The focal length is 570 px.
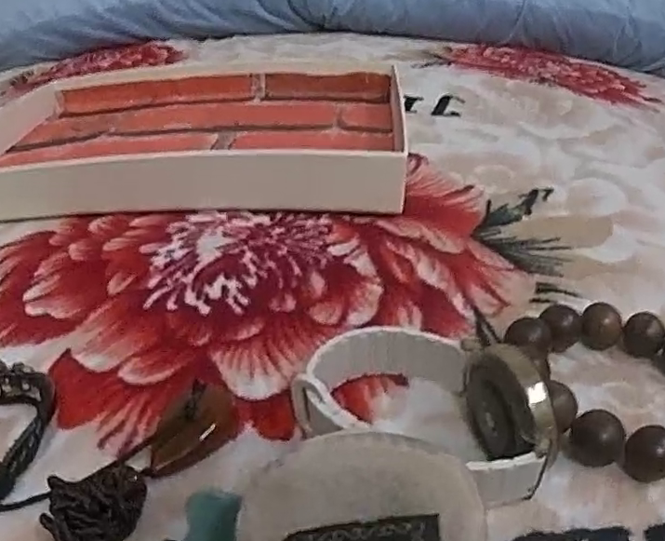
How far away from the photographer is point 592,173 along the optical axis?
0.370 meters

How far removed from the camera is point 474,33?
2.505 feet

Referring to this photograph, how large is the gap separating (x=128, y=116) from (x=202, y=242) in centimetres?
26.4

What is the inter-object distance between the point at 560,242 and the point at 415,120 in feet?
0.675

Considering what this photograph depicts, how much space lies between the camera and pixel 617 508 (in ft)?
0.498

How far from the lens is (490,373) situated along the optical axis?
169 mm

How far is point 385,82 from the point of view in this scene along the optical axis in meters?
0.500

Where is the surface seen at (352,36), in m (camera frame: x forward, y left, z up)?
(0.779, -0.022, 0.338)

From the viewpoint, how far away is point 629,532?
0.467 ft

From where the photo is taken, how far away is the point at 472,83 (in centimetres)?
54.3

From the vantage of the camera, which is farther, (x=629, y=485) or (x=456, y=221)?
(x=456, y=221)

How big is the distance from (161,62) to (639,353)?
2.280 feet

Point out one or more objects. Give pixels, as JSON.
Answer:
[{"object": "cord", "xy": [131, 472]}]

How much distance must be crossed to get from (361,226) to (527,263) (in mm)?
89

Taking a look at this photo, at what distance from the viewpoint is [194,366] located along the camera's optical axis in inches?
8.36

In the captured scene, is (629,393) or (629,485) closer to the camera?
(629,485)

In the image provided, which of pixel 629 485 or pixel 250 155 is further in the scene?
pixel 250 155

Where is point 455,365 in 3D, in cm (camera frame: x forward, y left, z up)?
(18.8, -4.1, -3.2)
